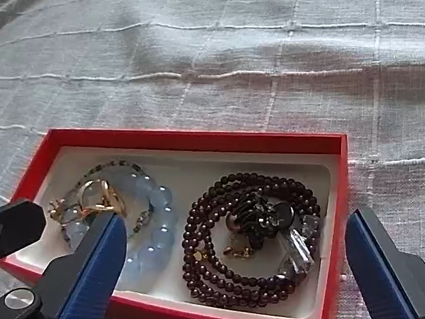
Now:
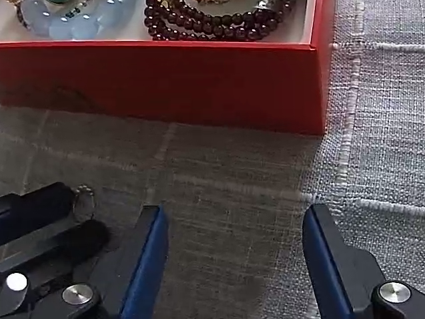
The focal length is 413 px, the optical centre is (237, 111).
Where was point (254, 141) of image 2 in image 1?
out of view
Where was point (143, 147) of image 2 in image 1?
out of view
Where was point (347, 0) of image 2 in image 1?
hidden
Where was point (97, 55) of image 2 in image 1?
[145, 310]
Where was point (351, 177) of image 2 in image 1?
out of view
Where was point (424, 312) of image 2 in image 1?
on the gripper
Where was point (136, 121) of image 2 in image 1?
out of view
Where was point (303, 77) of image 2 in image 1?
out of view
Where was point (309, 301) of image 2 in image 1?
out of view
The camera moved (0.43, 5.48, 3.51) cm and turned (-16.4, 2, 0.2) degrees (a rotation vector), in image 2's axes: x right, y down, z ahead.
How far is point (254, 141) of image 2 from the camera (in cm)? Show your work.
Match in image 1: out of view, so can't triangulate
Depth by eye ≈ 16.0 cm
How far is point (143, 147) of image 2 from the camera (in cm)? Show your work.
Match in image 1: out of view, so can't triangulate
Depth by eye ≈ 17.1 cm
